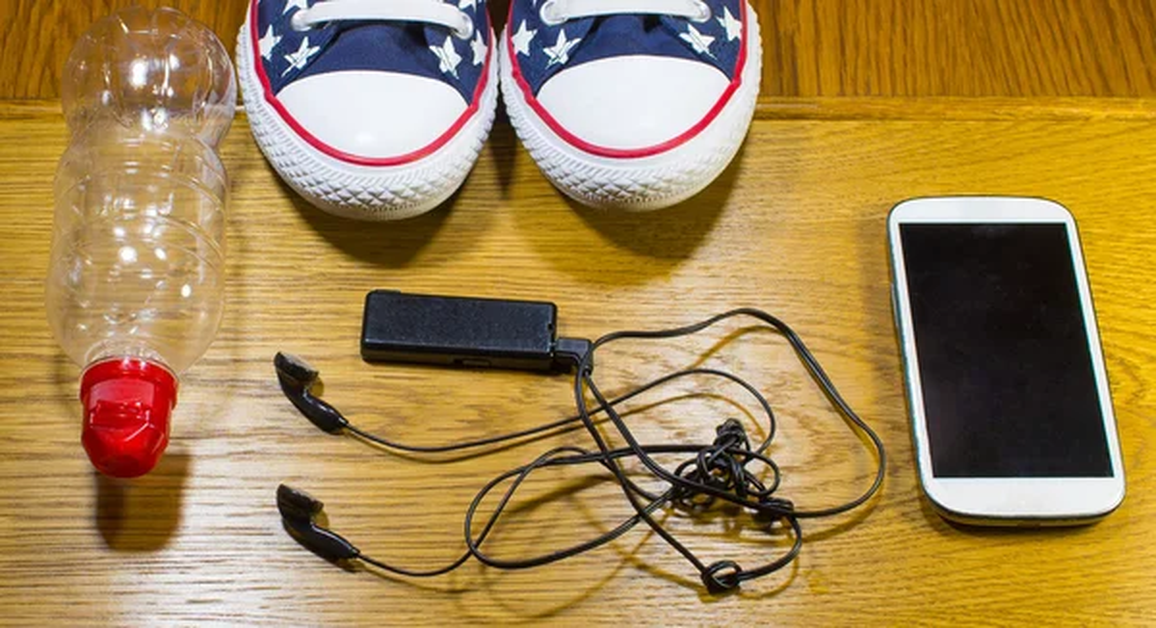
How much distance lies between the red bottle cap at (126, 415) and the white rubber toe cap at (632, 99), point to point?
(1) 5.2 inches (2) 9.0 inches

(2) 9.0 inches

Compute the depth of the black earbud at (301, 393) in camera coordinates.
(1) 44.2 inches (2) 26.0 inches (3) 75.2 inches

(2) 26.0 inches

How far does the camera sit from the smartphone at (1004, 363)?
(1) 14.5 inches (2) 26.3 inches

(2) 26.3 inches

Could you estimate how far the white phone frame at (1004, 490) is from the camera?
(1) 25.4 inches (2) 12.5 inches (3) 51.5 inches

(1) 25.4 inches

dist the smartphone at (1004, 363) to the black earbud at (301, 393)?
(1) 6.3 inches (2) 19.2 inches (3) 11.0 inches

(3) 11.0 inches

